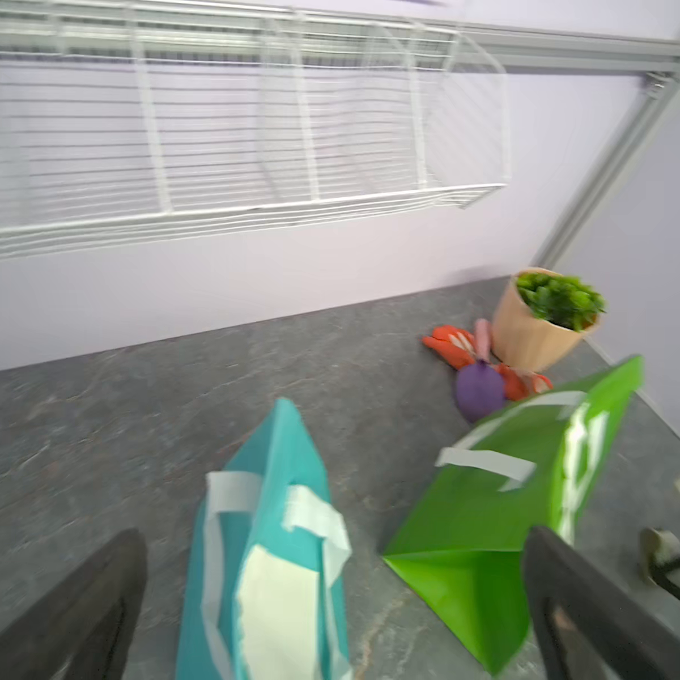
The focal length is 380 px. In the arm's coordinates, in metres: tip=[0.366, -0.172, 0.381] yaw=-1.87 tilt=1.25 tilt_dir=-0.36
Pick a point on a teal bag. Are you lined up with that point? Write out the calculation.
Teal bag: pixel (264, 605)
Where the gripper would land if lowered vertically: (274, 662)
Gap right in the image ≈ -0.009 m
Gap up in the image ≈ 0.026 m
Image right, in the arm's axes = (cos(yaw), sin(yaw)) = (cos(-1.87), sin(-1.87)) = (-0.295, -0.956)
Image up, in the arm's axes = (-sin(yaw), cos(yaw)) = (0.956, -0.295)
Move = gap right × image right + gap up × image up = -0.009 × (-0.295, -0.956) + 0.026 × (0.956, -0.295) = (0.028, 0.001) m
New position = tip + move = (0.366, -0.172) + (0.028, 0.001) = (0.394, -0.171) m
Length of the move = √(0.028² + 0.001²) = 0.028 m
Lined up (within 0.02 m)? 0.028 ≥ 0.02, so no
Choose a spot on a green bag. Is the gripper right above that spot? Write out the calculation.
Green bag: pixel (518, 473)
Where the gripper would land if lowered vertically: (274, 662)
Gap right in the image ≈ 0.190 m
Gap up in the image ≈ 0.113 m
Image right, in the arm's axes = (cos(yaw), sin(yaw)) = (cos(-1.87), sin(-1.87)) = (-0.295, -0.956)
Image up, in the arm's axes = (-sin(yaw), cos(yaw)) = (0.956, -0.295)
Move = gap right × image right + gap up × image up = 0.190 × (-0.295, -0.956) + 0.113 × (0.956, -0.295) = (0.052, -0.215) m
New position = tip + move = (0.366, -0.172) + (0.052, -0.215) = (0.418, -0.387) m
Length of the move = √(0.052² + (-0.215)²) = 0.221 m
Lined up (within 0.02 m)? 0.221 ≥ 0.02, so no
